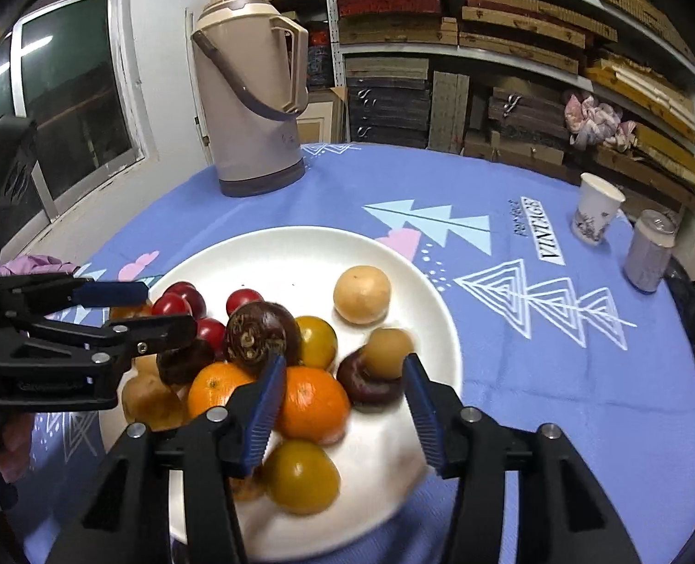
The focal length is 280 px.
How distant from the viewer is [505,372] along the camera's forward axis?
0.570 ft

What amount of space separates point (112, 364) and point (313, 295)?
0.17 metres

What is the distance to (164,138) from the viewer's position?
104.8cm

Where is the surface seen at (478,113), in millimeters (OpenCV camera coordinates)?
(696, -901, 1192)

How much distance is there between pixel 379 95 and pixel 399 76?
5.41 inches

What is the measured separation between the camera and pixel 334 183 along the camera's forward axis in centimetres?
41.5

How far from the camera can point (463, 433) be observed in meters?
0.07

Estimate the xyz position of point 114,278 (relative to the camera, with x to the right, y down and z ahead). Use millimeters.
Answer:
(-317, -8, 290)

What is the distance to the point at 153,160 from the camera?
1055mm

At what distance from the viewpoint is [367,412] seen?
156mm

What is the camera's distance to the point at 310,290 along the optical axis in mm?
236

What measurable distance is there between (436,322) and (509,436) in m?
0.11

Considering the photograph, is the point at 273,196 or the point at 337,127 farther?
the point at 337,127

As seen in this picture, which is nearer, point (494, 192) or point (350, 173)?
point (494, 192)

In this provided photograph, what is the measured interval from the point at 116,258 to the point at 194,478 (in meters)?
0.42

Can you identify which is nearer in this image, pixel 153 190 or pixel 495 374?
pixel 495 374

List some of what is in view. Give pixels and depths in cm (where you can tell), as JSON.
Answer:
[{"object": "paper cup", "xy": [596, 209]}, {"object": "white plate", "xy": [302, 234], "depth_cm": 25.3}, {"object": "tall beige thermos", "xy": [251, 103], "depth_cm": 31.4}, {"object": "dark fruit", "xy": [368, 384], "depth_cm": 14.7}, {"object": "red tomato", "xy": [170, 305], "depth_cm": 16.5}, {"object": "small tan fruit", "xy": [388, 349], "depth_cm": 13.9}]

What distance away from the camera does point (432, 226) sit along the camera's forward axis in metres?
0.32
